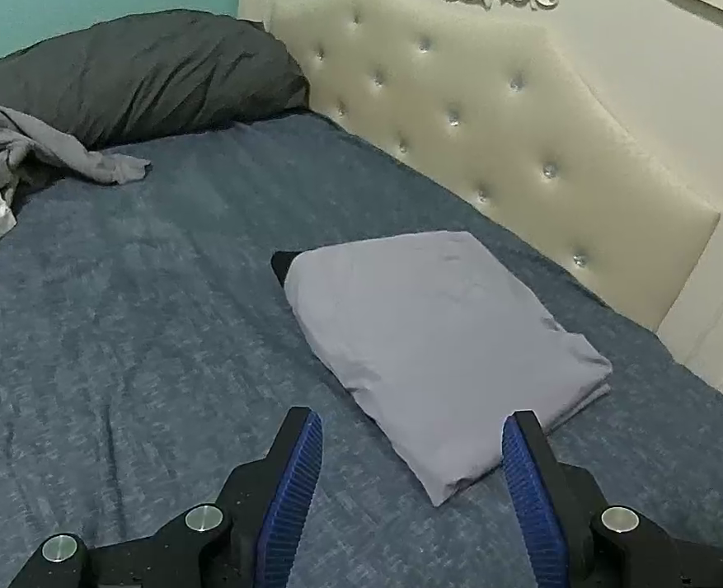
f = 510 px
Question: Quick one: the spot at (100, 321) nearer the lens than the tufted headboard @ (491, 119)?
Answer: Yes

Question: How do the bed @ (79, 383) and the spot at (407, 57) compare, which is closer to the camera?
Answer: The bed @ (79, 383)

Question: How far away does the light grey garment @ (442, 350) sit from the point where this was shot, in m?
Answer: 0.517 meters

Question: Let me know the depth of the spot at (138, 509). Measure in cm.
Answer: 40.9 centimeters

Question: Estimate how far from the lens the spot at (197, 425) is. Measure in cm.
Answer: 49.0 centimeters

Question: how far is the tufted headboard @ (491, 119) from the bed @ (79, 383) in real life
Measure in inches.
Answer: 26.3 inches

